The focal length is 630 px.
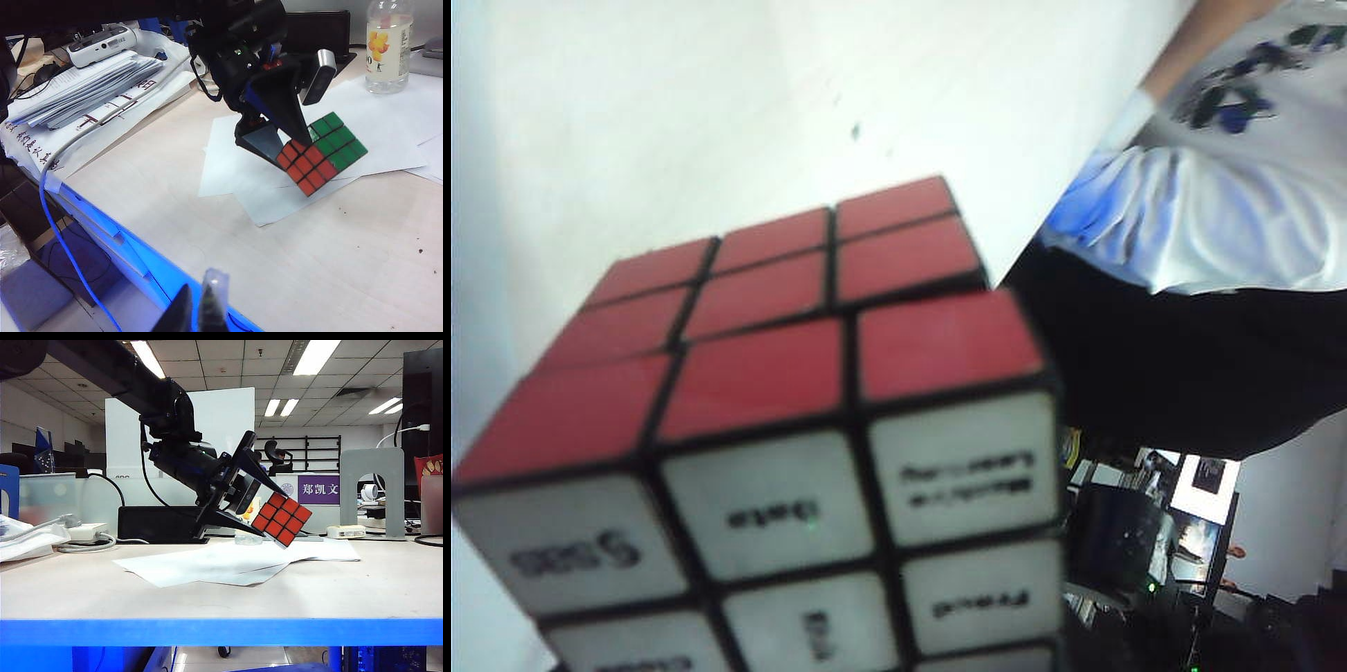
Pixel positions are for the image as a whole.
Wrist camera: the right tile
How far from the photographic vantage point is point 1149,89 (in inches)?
24.11

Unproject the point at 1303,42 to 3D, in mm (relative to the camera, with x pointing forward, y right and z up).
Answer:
(690, 426, 321)

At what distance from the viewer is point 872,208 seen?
0.323ft

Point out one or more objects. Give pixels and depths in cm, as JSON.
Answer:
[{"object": "cube", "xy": [789, 435], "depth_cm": 5.8}]

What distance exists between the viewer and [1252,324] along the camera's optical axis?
0.78 metres

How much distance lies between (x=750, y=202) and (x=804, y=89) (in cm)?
3.5

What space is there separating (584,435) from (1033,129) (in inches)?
12.91

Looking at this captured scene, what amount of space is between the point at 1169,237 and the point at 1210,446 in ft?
1.26

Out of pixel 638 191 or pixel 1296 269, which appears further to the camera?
pixel 1296 269

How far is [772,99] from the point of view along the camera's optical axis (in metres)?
0.16

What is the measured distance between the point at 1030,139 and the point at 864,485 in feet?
1.05

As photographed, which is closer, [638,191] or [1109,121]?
[638,191]

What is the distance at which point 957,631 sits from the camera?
2.86 inches

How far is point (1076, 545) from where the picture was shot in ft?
1.71

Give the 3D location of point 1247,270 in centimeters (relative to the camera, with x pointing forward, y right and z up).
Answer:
(62.8, 33.2, 6.6)

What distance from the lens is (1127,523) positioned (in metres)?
0.52

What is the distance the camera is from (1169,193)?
0.62m

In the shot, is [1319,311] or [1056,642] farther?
[1319,311]
